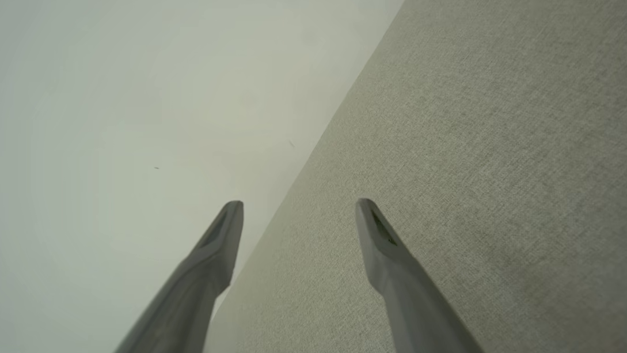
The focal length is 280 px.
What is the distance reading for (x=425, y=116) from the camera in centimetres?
23.5

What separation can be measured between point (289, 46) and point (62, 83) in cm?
46.0

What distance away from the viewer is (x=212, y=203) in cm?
71.4

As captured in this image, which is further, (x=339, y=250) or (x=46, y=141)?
(x=46, y=141)

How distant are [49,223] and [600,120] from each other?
997 mm

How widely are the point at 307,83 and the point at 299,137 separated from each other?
119mm

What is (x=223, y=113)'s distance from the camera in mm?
616

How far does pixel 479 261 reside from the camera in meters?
0.15

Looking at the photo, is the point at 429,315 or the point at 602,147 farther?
the point at 602,147

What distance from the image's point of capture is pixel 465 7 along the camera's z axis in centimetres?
25.3

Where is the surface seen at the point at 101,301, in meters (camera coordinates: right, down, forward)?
(-0.676, 0.395, 0.829)

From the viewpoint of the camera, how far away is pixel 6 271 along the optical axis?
2.344 feet

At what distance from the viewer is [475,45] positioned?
0.22 meters

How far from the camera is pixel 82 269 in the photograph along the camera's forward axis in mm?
762

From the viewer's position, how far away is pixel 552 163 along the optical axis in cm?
14.2

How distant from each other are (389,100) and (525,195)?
179mm

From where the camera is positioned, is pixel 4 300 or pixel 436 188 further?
pixel 4 300

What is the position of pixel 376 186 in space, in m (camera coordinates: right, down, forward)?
(0.057, 0.009, 0.253)

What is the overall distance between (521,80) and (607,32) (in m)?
0.04

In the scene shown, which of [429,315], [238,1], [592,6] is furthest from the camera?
[238,1]

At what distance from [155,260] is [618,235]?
91.5 centimetres

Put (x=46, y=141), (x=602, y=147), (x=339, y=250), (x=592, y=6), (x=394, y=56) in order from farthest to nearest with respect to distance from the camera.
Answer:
(x=46, y=141) → (x=394, y=56) → (x=339, y=250) → (x=592, y=6) → (x=602, y=147)

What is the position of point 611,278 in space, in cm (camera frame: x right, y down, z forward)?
(12.4, 4.2, 10.7)
